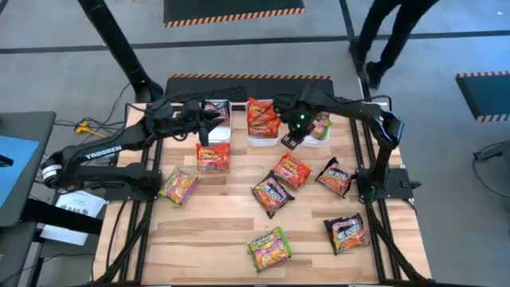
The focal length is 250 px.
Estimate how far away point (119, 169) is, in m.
0.860
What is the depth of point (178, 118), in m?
0.784
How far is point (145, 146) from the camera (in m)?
0.747
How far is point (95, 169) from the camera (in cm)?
79.0
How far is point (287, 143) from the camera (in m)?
0.870
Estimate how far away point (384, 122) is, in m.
0.724
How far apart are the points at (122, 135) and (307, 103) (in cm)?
53.8
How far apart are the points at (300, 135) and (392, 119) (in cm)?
29.2
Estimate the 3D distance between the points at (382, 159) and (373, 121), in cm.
19.8
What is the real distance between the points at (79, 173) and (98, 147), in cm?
12.3
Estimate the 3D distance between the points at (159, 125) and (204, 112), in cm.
16.0
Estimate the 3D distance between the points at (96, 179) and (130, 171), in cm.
11.2
